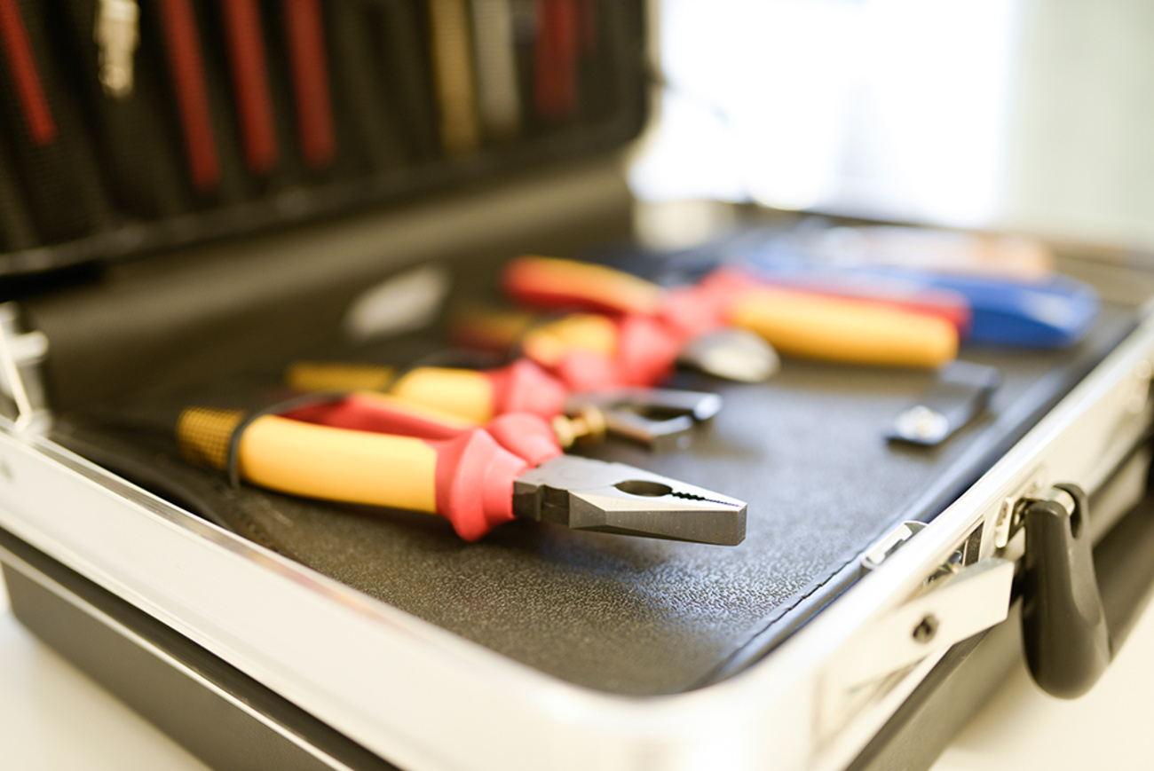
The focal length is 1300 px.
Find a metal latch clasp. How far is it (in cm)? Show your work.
Pixel: (931, 622)
Edge pixels: (841, 675), (1012, 571)
Span in pixels = √((1012 - 841)² + (675 - 571)²) = 200 px
Physical span ≈ 4.9 cm
Depth = focal length · physical span / span in pixels = 1300 · 4.9 / 200 = 31.9 cm
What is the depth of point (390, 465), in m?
0.374
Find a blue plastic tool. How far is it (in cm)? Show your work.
Pixel: (987, 298)
Edge pixels: (745, 256), (1094, 318)
Span in pixels = √((1094 - 745)² + (318 - 256)²) = 354 px
Physical span ≈ 13.8 cm
Depth = focal length · physical span / span in pixels = 1300 · 13.8 / 354 = 50.7 cm
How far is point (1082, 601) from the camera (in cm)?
36.2
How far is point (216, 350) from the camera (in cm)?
50.7
